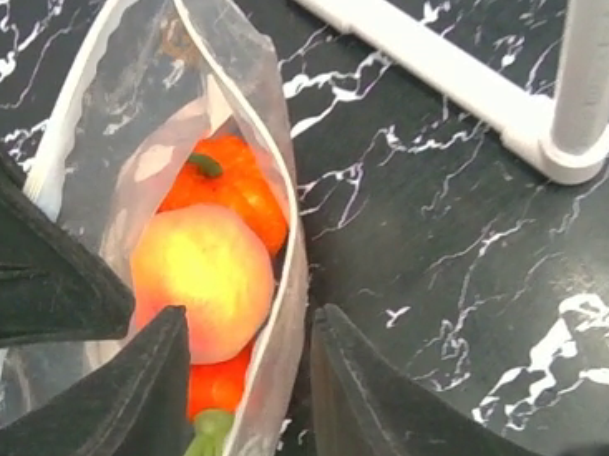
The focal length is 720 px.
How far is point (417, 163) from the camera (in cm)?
42.6
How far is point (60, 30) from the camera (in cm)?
54.2
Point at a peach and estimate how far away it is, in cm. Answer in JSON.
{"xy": [199, 267], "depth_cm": 32.0}
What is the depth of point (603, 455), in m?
0.033
